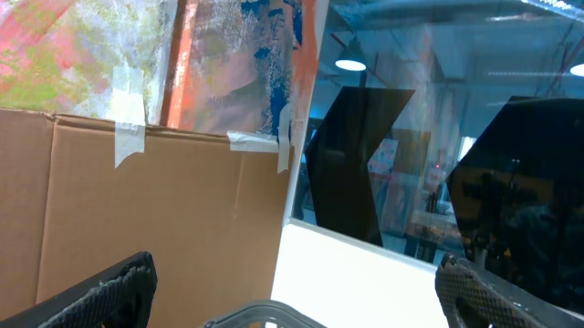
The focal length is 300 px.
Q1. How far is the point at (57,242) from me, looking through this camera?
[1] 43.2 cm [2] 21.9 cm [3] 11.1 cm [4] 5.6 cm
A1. 1

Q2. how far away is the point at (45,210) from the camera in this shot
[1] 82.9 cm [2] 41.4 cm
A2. 2

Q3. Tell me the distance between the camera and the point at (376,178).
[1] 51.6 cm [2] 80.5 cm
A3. 2

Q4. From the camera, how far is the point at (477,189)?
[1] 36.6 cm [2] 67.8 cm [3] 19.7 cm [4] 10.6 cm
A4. 2

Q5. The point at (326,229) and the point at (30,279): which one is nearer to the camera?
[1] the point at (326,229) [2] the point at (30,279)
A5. 2

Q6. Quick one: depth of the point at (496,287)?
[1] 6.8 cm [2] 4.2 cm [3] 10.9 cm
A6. 1

